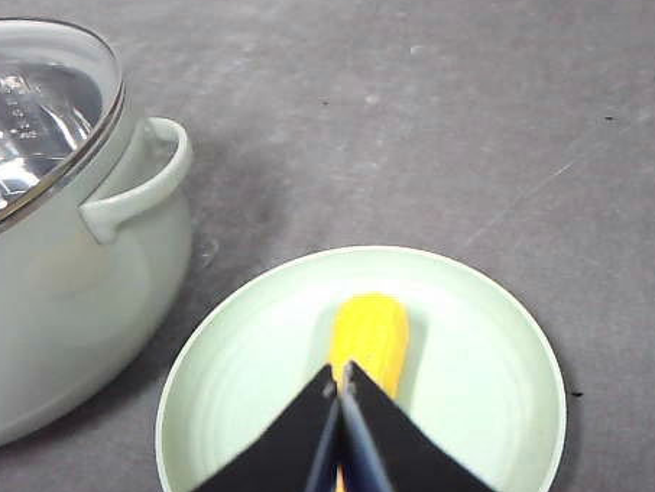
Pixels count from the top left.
- Camera distance of pixel x=162, y=472?
A. 220 millimeters
B. 309 millimeters
- B
- Please report the distance between the lens and pixel x=110, y=71.
A. 205 millimeters
B. 1082 millimeters
C. 621 millimeters
D. 357 millimeters
- D
- i need the depth for pixel x=654, y=129
A. 468 millimeters
B. 697 millimeters
- A
